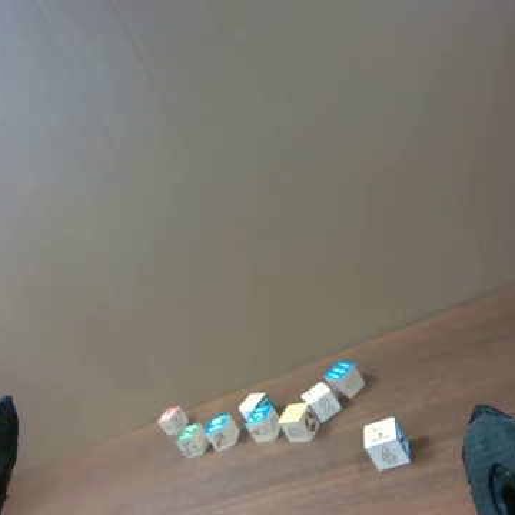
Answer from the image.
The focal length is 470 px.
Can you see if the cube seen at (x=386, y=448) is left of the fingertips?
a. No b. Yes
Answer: a.
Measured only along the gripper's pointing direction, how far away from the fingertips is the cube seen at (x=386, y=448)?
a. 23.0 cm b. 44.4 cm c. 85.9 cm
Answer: a.
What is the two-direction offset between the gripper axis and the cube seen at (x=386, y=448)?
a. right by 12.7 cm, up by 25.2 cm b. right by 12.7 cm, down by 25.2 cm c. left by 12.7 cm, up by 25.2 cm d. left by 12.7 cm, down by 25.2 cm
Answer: b.
